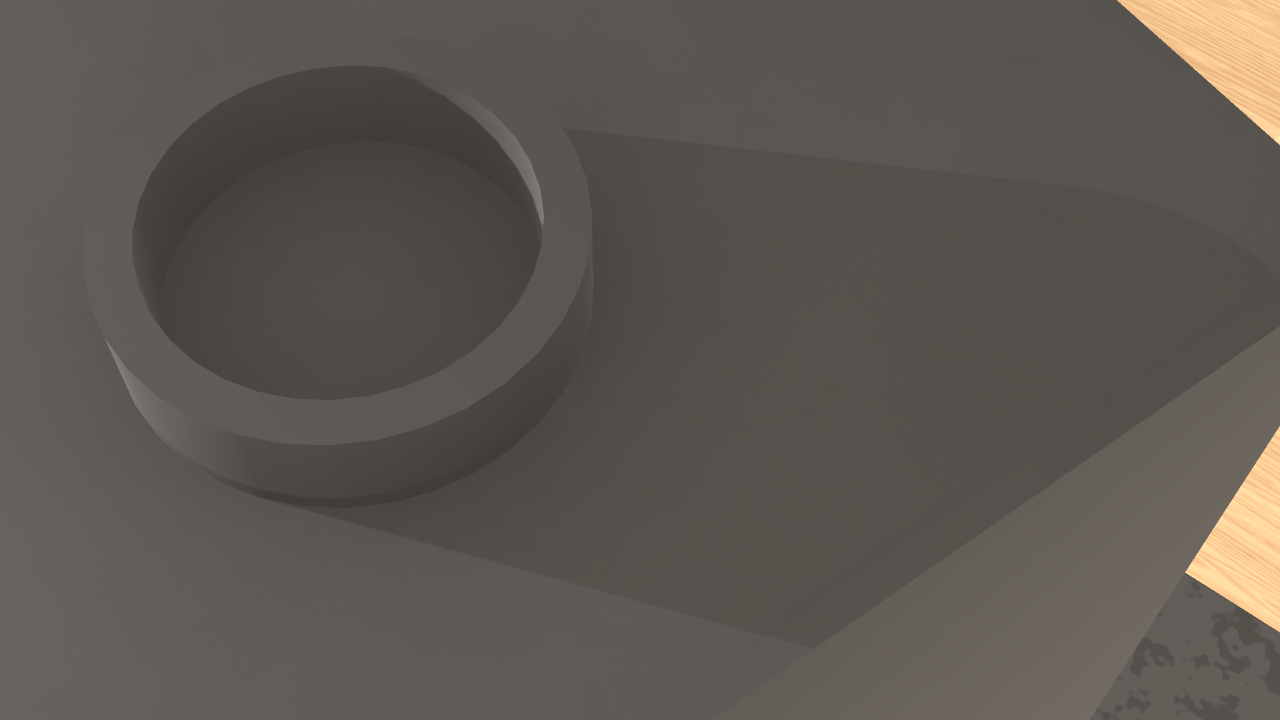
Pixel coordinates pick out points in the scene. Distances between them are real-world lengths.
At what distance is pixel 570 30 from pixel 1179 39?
1.40 metres

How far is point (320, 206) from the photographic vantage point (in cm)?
36.7

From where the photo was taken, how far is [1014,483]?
33.5 centimetres

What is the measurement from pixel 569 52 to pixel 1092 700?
0.30 metres

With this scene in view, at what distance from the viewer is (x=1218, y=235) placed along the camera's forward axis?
0.37 meters

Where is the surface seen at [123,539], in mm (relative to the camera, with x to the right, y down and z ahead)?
(-94, 33, 328)

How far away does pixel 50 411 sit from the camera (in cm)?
34.1

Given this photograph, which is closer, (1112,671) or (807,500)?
(807,500)

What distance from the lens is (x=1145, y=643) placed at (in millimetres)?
668

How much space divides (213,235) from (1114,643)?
0.947 feet

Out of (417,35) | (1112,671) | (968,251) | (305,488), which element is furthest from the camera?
(1112,671)

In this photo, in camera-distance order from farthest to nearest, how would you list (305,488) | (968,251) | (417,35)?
(417,35), (968,251), (305,488)

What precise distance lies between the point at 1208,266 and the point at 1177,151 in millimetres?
29

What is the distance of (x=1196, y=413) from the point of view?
36.6 centimetres

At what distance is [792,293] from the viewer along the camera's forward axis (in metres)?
0.36

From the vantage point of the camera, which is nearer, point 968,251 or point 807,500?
point 807,500

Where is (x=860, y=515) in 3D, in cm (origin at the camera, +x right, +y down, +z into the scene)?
(4.1, 2.9, 33.2)

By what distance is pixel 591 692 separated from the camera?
31.4 cm

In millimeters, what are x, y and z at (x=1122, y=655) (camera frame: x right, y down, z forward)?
(145, 89, 541)

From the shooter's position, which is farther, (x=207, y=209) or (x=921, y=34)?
(x=921, y=34)

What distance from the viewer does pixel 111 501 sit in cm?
33.2

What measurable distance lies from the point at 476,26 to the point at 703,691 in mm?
159

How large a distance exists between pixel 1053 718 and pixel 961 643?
6.92 inches
